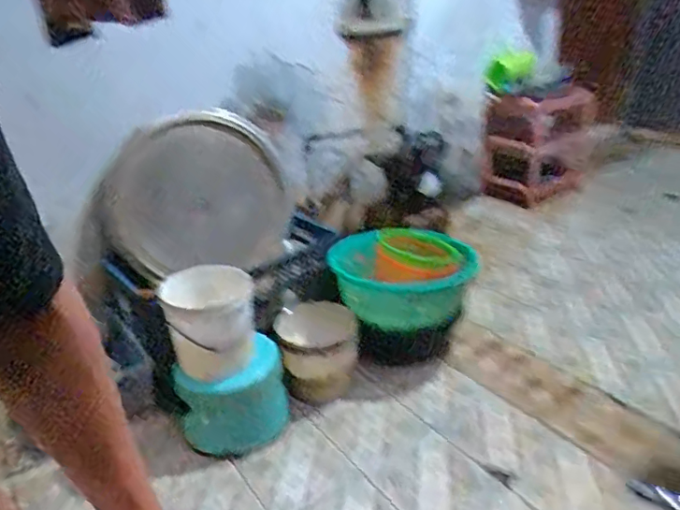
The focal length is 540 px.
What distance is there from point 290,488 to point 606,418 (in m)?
0.714

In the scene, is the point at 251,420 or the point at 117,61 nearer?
the point at 251,420

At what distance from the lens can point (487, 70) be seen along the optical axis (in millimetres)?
2083

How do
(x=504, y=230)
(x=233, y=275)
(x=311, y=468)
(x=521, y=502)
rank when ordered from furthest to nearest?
(x=504, y=230), (x=233, y=275), (x=311, y=468), (x=521, y=502)

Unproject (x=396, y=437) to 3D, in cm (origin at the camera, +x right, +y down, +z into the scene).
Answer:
(12.7, 41.3, 121.0)

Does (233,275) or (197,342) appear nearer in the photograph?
(197,342)

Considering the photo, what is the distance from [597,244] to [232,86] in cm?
133.3

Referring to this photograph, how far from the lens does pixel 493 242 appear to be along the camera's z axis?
2.149 metres

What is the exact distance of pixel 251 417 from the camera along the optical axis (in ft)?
3.995

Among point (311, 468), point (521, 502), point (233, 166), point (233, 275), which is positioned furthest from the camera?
point (233, 166)

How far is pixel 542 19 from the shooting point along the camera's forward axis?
64.20 inches

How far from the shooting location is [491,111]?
221.4cm

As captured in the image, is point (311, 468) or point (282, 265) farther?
point (282, 265)

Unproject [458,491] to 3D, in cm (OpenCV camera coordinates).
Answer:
(23.6, 47.0, 106.2)

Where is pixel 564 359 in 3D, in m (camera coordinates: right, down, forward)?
(0.596, 0.278, 1.416)

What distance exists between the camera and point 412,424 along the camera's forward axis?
4.055 ft

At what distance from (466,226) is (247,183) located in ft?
3.509

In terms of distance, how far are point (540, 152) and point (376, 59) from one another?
2.694 ft

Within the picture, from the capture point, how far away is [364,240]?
1.530m

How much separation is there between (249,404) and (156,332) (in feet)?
0.876

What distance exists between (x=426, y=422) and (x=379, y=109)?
1.399 metres

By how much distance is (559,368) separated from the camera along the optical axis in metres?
1.366

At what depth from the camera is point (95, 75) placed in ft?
5.291
